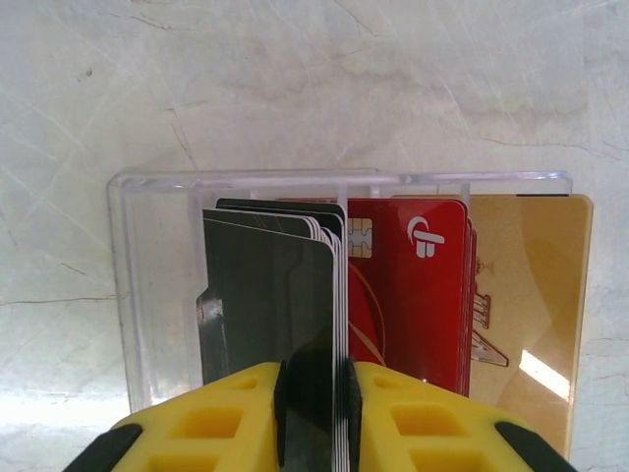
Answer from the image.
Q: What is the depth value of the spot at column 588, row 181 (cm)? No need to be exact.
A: 21
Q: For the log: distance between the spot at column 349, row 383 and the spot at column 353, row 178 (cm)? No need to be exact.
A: 9
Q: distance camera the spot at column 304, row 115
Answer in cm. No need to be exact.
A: 14
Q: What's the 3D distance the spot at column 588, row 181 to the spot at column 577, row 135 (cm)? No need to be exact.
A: 3
